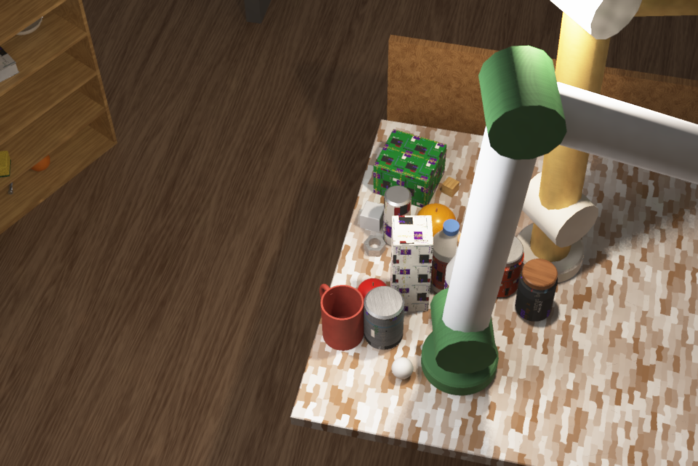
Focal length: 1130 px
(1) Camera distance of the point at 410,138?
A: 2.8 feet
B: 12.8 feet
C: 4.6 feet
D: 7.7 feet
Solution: D: 7.7 feet
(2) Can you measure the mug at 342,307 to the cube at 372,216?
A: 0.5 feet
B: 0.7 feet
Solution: B: 0.7 feet
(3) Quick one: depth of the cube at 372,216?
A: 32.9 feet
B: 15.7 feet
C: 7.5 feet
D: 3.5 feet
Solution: C: 7.5 feet
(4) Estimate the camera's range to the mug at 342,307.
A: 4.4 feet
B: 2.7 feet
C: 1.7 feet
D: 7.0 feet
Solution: D: 7.0 feet
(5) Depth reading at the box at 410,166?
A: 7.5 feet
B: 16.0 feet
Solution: A: 7.5 feet
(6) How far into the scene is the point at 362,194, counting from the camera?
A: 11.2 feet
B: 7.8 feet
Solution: B: 7.8 feet
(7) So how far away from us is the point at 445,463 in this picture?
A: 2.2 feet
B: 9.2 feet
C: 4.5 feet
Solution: B: 9.2 feet
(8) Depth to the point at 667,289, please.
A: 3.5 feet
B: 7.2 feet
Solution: B: 7.2 feet
